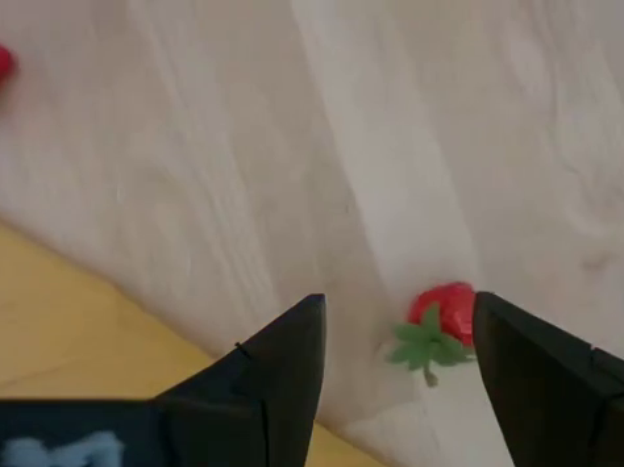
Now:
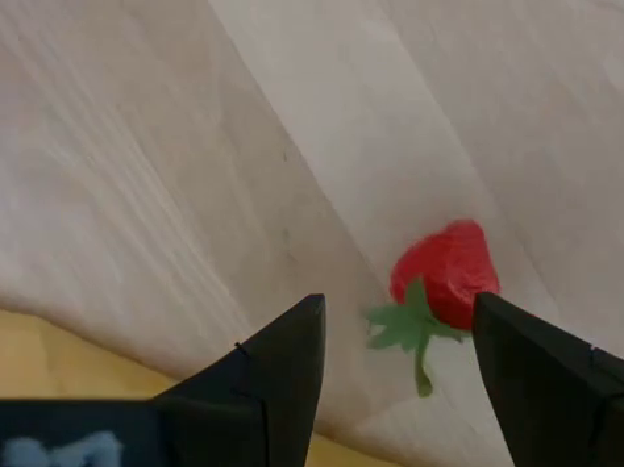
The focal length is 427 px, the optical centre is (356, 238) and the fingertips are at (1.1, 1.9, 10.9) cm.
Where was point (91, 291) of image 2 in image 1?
[160, 272]
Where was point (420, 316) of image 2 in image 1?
[431, 340]
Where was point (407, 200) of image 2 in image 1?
[425, 261]
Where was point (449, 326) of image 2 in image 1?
[454, 346]
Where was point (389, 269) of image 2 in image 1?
[405, 307]
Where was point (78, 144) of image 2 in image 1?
[191, 162]
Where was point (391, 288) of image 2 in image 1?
[410, 319]
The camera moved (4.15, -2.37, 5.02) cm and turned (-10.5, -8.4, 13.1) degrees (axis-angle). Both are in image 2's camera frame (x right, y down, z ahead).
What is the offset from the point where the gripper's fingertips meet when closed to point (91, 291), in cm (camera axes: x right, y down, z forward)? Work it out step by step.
Same point in image 1: (160, 272)
Lens distortion: small
Without the rotation = (160, 272) rotated by (10.5, 8.4, -13.1) degrees = (235, 229)
Disparity in x = 235 - 91 = 144 px
Pixels from centre = 235 - 356 = -121 px
Depth = (focal length · move right - pixels from centre · move ahead) / disparity = (427 · 4.15 - (-121) · 5.02) / 144 = (1772.05 - (-607.42)) / 144 = 2379.47 / 144 = 16.5 cm
Right of the camera ≈ -10.4 cm
Down from the camera ≈ 2.1 cm
Offset = (right, down, depth) - fingertips = (-10.4, 2.1, 16.5) - (1.1, 1.9, 10.9) = (-11.5, 0.2, 5.6) cm
Between the fingers? no
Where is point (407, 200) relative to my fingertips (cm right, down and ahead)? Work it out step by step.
Same point in image 1: (425, 261)
Lens distortion: small
Without the rotation = (425, 261) rotated by (10.5, 8.4, -13.1) degrees = (486, 158)
Disparity in x = 486 - 407 = 79 px
Pixels from centre = 486 - 356 = 130 px
Depth = (focal length · move right - pixels from centre · move ahead) / disparity = (427 · 4.15 - 130 · 5.02) / 79 = (1772.05 - 652.6) / 79 = 1119.45 / 79 = 14.2 cm
Right of the camera = (x - centre x) · depth / focal length = (407 - 356) · 14.2 / 427 = 1.7 cm
Down from the camera = (y - centre y) · depth / focal length = (200 - 238) · 14.2 / 427 = -1.3 cm
Offset = (right, down, depth) - fingertips = (1.7, -1.3, 14.2) - (1.1, 1.9, 10.9) = (0.6, -3.2, 3.3) cm
Between the fingers? no
